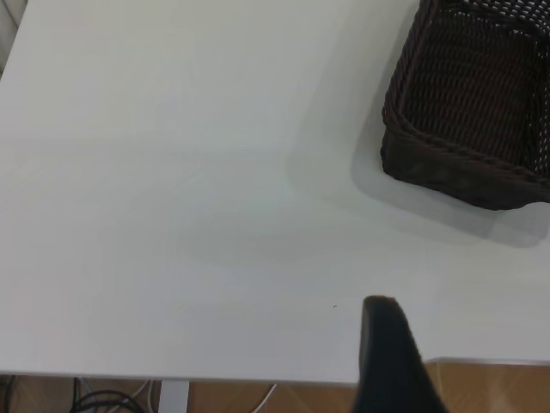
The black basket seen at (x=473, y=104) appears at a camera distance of 54.0 centimeters.
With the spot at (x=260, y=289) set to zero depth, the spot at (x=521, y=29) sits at 13.6 centimeters.
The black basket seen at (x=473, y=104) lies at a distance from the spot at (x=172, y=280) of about 34.5 centimeters.
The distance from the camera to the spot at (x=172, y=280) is 45.4 centimeters.
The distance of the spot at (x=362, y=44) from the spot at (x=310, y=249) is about 25.0 centimeters.
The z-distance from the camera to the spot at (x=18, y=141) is 50.3 centimeters.
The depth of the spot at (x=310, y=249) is 47.4 centimeters.
